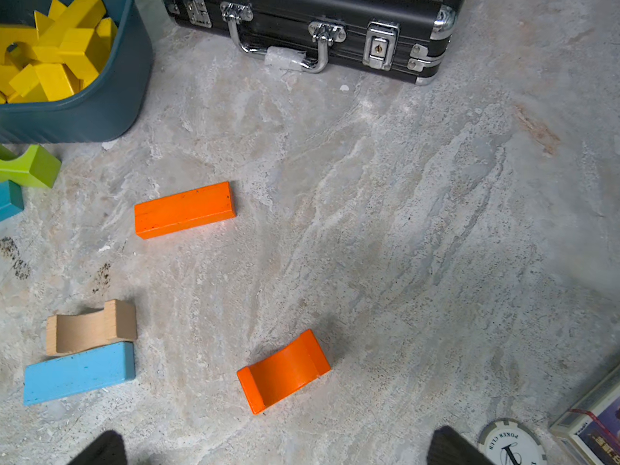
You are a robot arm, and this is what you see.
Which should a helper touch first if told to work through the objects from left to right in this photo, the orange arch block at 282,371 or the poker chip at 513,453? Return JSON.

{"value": "the orange arch block"}

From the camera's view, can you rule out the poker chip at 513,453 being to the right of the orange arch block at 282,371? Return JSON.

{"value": "no"}

